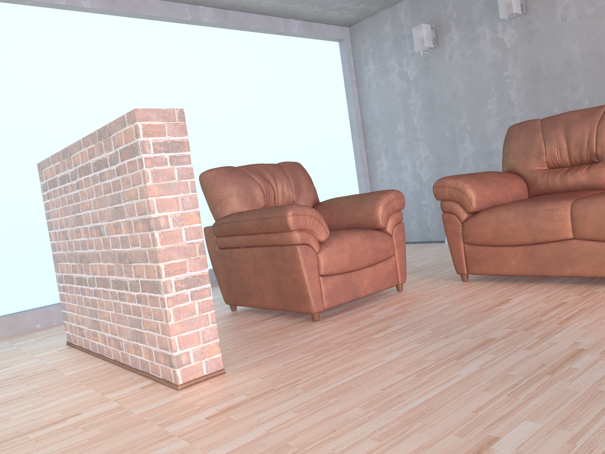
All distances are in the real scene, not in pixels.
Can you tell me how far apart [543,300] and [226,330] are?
1.61m

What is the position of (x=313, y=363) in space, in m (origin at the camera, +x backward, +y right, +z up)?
(-2.05, 0.04, -0.54)

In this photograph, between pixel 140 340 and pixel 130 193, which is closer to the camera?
pixel 130 193

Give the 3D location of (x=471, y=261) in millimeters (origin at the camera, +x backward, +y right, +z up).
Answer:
(-3127, 1007, -206)

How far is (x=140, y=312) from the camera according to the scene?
214 centimetres

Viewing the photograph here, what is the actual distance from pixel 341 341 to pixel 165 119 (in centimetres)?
119

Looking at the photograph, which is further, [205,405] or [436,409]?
[205,405]

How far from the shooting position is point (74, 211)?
102 inches

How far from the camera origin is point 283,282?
2.80 metres

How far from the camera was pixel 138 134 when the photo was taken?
6.29ft

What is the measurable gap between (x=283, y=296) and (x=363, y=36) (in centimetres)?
388

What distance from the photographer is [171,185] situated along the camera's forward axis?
1.99m

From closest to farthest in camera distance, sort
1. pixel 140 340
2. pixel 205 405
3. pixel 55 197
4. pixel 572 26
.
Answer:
1. pixel 205 405
2. pixel 140 340
3. pixel 55 197
4. pixel 572 26

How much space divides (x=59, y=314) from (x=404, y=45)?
406 cm

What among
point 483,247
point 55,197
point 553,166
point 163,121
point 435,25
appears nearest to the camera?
point 163,121

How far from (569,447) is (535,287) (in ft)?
5.69

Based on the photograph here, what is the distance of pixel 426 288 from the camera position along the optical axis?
319cm

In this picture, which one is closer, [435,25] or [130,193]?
[130,193]

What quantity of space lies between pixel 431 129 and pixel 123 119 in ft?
12.6

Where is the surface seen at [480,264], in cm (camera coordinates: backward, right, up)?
(-308, 105, -22)

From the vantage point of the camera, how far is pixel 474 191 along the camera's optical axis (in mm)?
3079

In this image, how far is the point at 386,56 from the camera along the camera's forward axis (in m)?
5.54

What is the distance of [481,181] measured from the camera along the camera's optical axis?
3.19 m
